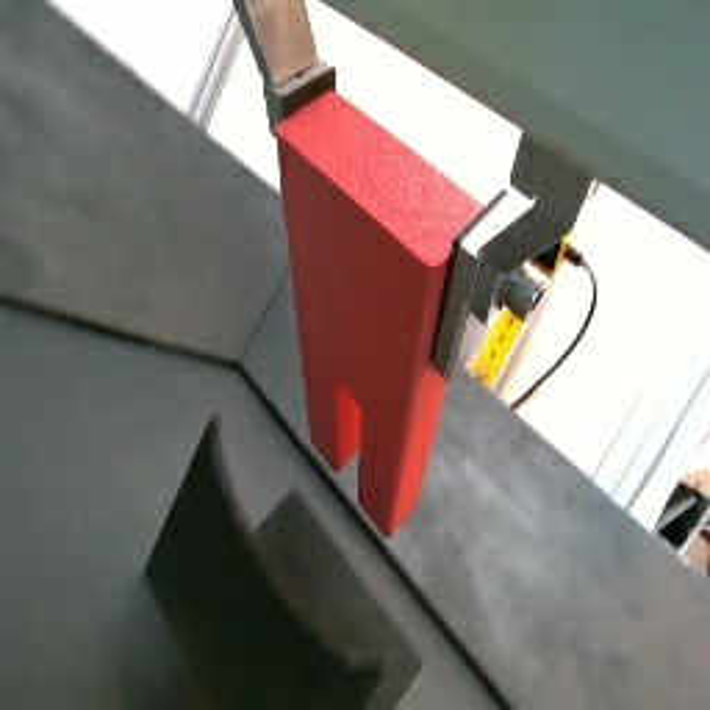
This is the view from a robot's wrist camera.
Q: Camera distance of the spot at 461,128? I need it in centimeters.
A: 69.7 cm
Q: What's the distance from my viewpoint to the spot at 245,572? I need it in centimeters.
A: 19.4 cm
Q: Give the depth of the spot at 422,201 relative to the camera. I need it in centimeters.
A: 11.7 cm
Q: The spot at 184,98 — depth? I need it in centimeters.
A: 96.8 cm
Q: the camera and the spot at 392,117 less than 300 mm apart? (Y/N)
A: N
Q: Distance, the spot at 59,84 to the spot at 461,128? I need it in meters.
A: 0.552 m
